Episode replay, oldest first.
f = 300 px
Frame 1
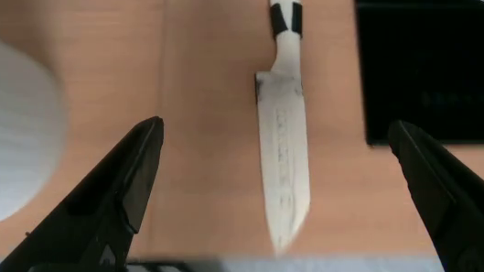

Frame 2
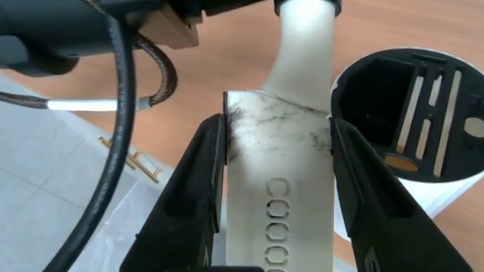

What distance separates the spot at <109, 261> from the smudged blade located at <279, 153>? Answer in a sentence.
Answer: A straight line from the spot at <109, 261> to the smudged blade located at <279, 153> would be 139.4 centimeters long.
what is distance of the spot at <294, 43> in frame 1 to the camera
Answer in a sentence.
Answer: The range from the camera to the spot at <294, 43> in frame 1 is 28.4 centimeters.
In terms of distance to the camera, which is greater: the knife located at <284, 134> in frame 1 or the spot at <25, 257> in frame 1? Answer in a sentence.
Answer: Out of the knife located at <284, 134> in frame 1 and the spot at <25, 257> in frame 1, the one further from the camera is the knife located at <284, 134> in frame 1.
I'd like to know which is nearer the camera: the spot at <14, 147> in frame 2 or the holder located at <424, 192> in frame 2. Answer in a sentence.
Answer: Of the spot at <14, 147> in frame 2 and the holder located at <424, 192> in frame 2, the camera is closer to the holder located at <424, 192> in frame 2.
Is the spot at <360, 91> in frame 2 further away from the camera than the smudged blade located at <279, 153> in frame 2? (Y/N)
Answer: Y
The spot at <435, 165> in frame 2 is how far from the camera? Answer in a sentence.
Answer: By my estimate, the spot at <435, 165> in frame 2 is 23.0 centimeters from the camera.
